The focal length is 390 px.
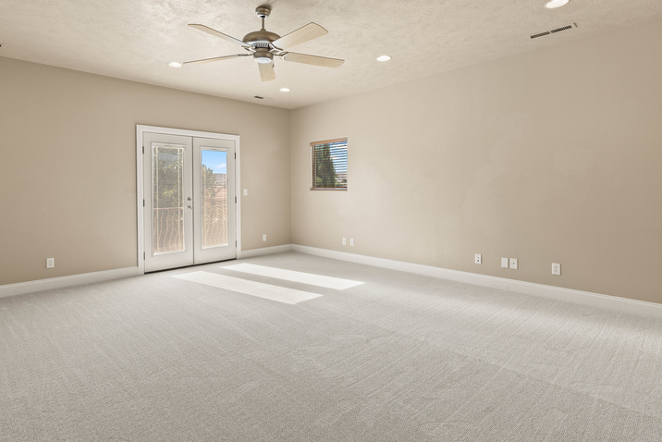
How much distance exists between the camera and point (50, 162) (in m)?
4.59

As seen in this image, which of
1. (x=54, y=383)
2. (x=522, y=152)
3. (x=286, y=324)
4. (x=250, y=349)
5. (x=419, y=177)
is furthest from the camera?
(x=419, y=177)

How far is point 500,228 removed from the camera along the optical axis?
16.3 feet

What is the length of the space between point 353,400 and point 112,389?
1.51 metres

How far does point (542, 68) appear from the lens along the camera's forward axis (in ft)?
14.6

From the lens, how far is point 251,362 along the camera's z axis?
285 cm

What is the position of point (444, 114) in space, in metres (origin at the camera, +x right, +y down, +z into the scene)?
(1.52, -1.48, 5.32)

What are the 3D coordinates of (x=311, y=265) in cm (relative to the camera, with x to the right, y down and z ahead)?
(-35, 69, 631)

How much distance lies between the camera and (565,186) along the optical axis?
4.44m

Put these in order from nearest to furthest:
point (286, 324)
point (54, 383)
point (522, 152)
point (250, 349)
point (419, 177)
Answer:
1. point (54, 383)
2. point (250, 349)
3. point (286, 324)
4. point (522, 152)
5. point (419, 177)

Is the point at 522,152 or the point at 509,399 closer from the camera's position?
the point at 509,399

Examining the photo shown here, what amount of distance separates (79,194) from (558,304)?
19.4ft

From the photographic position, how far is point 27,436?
194 cm

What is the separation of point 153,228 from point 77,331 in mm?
2472

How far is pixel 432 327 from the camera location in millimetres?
3657

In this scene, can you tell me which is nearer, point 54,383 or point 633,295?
point 54,383

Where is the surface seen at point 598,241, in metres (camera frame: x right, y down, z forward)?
(2.74, 0.19, 4.29)

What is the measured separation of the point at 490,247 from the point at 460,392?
9.50ft

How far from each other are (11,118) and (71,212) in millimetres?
1317

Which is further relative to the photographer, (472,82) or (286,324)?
(472,82)

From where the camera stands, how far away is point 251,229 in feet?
23.0

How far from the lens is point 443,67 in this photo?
5.04m

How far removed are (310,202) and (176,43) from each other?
3.98 metres
